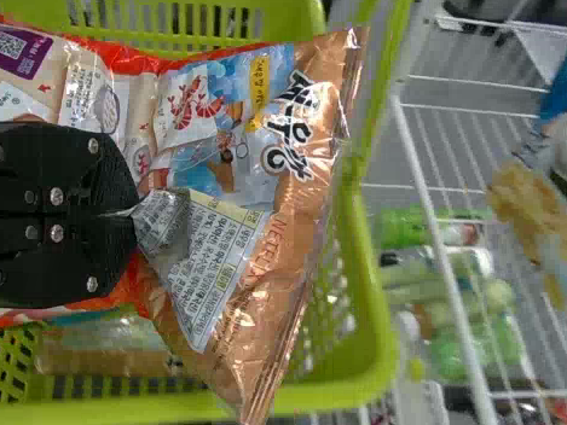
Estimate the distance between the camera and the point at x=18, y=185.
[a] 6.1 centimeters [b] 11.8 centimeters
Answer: [b]
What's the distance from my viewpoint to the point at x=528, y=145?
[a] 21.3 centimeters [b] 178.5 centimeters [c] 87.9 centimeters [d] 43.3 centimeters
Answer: [d]
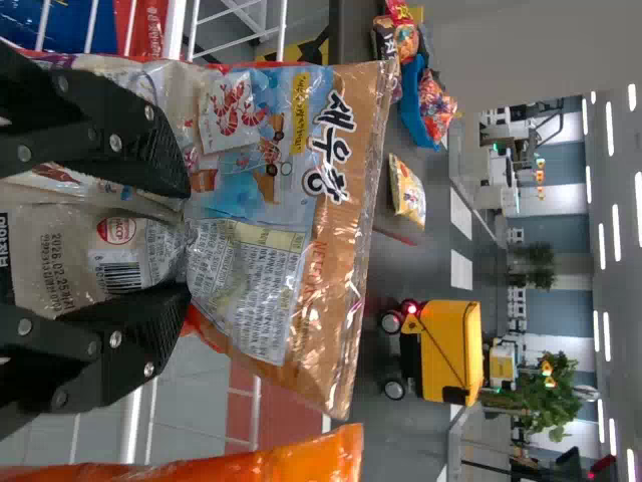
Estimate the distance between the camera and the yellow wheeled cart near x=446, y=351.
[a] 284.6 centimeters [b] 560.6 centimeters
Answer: [a]
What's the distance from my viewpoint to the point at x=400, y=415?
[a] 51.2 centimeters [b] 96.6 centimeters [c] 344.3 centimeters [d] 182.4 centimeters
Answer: [c]
